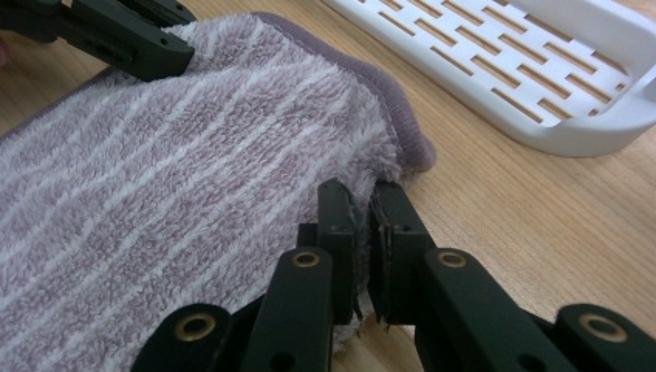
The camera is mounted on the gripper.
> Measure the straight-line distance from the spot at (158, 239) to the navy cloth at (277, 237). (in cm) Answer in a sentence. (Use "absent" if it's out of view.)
absent
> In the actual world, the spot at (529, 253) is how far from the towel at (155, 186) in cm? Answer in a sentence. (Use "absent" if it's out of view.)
The spot at (529, 253) and the towel at (155, 186) sit about 11.6 cm from each other.
